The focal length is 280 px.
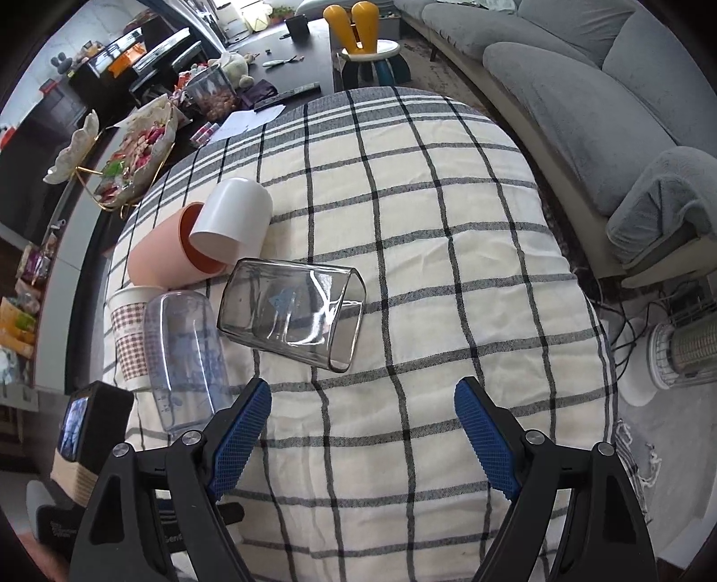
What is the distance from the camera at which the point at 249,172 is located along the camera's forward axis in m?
0.286

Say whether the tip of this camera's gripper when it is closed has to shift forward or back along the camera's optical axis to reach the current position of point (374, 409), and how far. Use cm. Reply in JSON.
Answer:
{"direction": "forward", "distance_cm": 6.2}

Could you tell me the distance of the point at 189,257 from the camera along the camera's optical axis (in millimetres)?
201

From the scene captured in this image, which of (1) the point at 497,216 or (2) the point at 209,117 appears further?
(2) the point at 209,117

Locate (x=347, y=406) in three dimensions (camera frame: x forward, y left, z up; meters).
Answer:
(0.195, 0.011, -0.073)

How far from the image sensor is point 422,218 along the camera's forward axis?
0.748ft

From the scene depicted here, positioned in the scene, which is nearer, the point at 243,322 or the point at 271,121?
the point at 243,322

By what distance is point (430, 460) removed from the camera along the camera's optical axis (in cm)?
17.4

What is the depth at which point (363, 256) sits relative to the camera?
0.746 ft

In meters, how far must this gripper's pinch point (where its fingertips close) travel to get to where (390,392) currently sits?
0.072

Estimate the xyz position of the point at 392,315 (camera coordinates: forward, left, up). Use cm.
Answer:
(20.9, -2.3, -0.6)

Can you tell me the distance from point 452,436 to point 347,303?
0.129 meters

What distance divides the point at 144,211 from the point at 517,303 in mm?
512

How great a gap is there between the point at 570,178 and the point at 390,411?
26.82 inches

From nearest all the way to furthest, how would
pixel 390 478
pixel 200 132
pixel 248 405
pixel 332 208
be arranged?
pixel 248 405 < pixel 390 478 < pixel 332 208 < pixel 200 132

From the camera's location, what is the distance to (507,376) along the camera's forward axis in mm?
180

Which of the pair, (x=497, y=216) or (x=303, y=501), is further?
(x=497, y=216)

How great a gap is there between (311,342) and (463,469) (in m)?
0.143

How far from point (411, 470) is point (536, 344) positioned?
13.4cm

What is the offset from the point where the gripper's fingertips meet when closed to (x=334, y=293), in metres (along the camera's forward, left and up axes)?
(0.036, 0.018, 0.045)

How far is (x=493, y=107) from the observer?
33.96 inches

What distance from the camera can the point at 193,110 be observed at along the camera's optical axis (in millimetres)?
519

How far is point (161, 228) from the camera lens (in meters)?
0.199

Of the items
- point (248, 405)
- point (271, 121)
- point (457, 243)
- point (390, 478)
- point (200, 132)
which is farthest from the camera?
point (200, 132)

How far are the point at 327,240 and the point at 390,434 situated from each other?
0.554 feet

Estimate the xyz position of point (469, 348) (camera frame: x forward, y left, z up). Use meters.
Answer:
(0.191, -0.079, -0.030)

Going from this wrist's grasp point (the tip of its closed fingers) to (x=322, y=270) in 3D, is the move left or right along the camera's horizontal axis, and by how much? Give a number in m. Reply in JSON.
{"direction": "left", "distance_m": 0.026}
